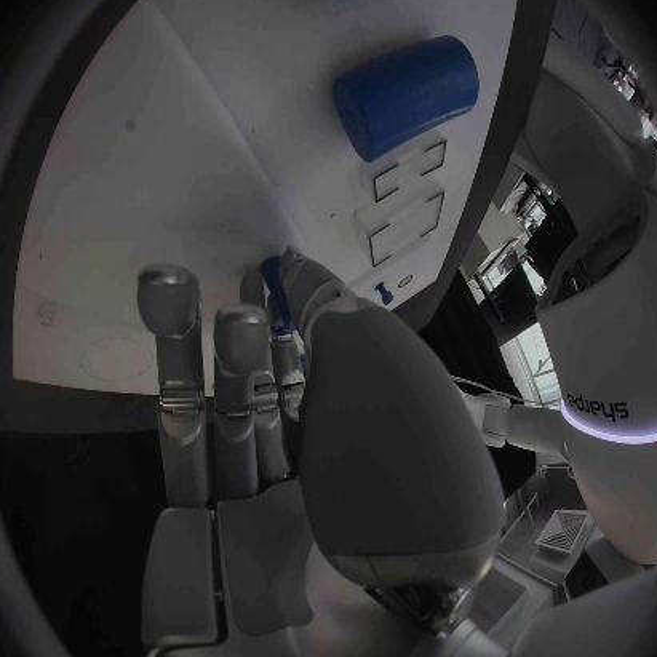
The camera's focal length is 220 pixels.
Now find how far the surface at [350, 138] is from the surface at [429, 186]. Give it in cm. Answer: Around 7.4 cm.
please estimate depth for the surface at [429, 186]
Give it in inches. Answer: Estimated at 5.1 in.
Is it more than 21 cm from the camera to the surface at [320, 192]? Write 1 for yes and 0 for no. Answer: 0
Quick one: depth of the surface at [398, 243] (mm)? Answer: Its depth is about 168 mm.
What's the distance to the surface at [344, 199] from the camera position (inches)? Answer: Close to 5.2 in.
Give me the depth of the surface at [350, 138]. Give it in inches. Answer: I'd say 3.4 in.
